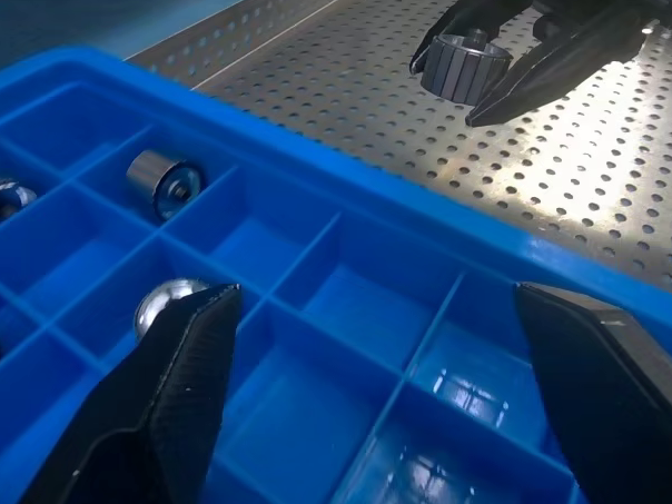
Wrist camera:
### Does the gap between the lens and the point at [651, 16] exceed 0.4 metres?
No

